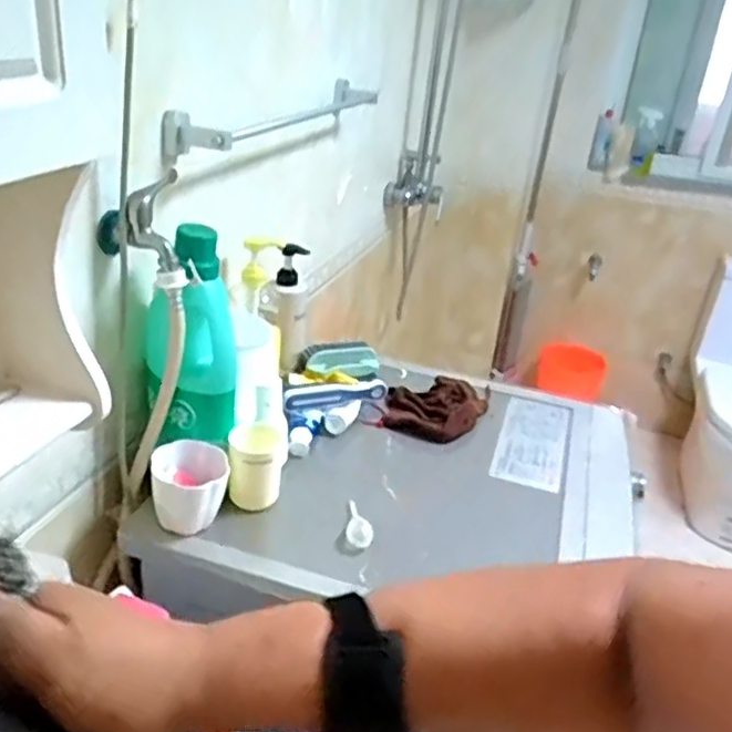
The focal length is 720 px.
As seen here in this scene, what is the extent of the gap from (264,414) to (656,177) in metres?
2.181

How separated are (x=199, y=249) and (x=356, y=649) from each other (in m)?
0.614

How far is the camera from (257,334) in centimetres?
111.6

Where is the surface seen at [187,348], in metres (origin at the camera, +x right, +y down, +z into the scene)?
(-0.211, -0.021, 0.855)

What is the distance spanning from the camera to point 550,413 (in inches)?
47.20

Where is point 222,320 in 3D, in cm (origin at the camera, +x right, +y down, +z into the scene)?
(-17.0, -5.4, 85.4)

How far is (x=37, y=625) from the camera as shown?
301mm

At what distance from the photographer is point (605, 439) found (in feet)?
3.939

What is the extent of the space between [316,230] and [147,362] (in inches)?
28.64

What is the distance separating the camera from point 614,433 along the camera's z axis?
1208 mm

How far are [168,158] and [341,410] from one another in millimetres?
449

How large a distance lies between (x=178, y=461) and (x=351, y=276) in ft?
3.314

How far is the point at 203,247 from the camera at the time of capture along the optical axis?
2.785 ft

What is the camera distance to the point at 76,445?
0.855 m

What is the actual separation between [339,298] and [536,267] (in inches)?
47.90

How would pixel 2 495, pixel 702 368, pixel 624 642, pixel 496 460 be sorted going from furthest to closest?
1. pixel 702 368
2. pixel 496 460
3. pixel 2 495
4. pixel 624 642

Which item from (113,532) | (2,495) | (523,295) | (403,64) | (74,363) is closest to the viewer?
(74,363)

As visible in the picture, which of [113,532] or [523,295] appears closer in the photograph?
[113,532]

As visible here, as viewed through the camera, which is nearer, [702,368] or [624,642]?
[624,642]

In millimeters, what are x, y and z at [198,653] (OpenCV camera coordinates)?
(-75, 128, 322)

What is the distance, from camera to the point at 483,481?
1015 mm

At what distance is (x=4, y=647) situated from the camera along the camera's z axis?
294 mm
